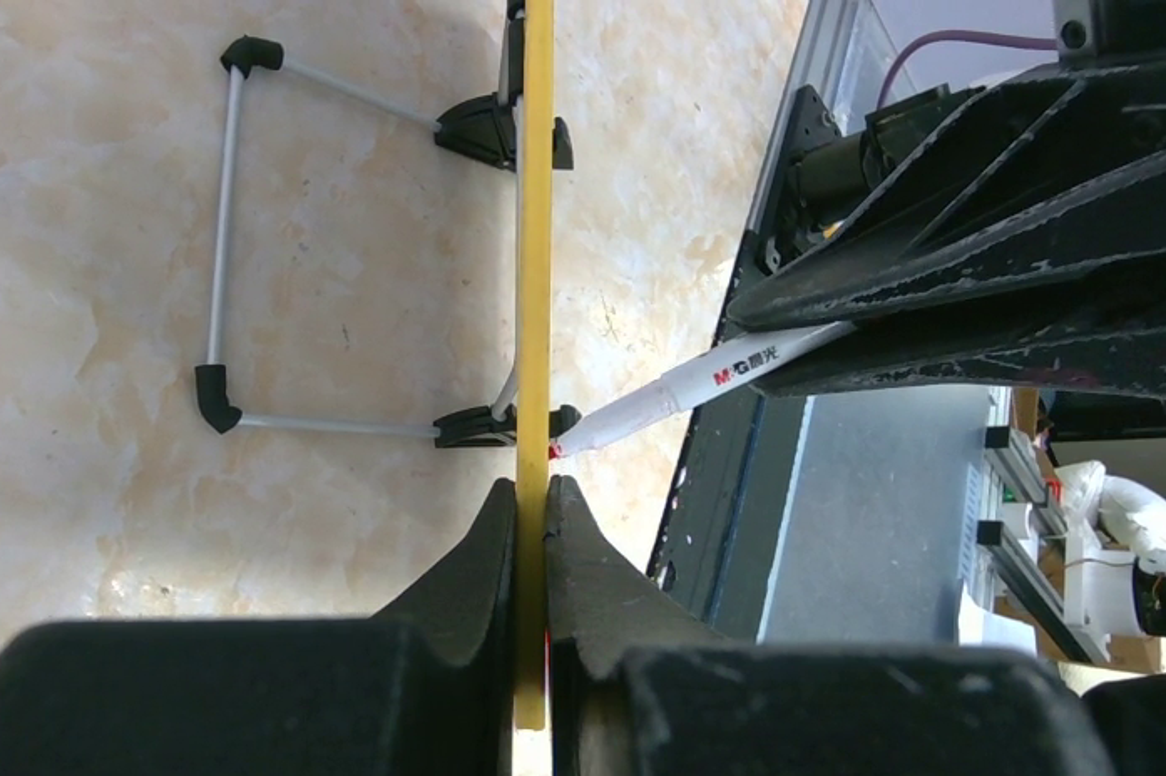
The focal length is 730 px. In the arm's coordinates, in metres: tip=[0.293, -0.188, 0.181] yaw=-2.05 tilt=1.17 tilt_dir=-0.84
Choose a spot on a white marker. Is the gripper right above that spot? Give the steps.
White marker: pixel (756, 352)
Going straight down, the gripper lands at: (254, 509)
Gap right in the image ≈ 0.039 m
Gap up in the image ≈ 0.031 m
Image right, in the arm's axes = (cos(yaw), sin(yaw)) = (cos(-2.05), sin(-2.05)) = (-0.461, -0.887)
Image up, in the arm's axes = (-sin(yaw), cos(yaw)) = (0.887, -0.461)
Move = gap right × image right + gap up × image up = 0.039 × (-0.461, -0.887) + 0.031 × (0.887, -0.461) = (0.010, -0.049) m
Target = tip + move = (0.293, -0.188) + (0.010, -0.049) = (0.303, -0.237) m
Distance to move = √(0.010² + (-0.049)²) = 0.050 m
Lined up (within 0.02 m)? 0.050 ≥ 0.02, so no
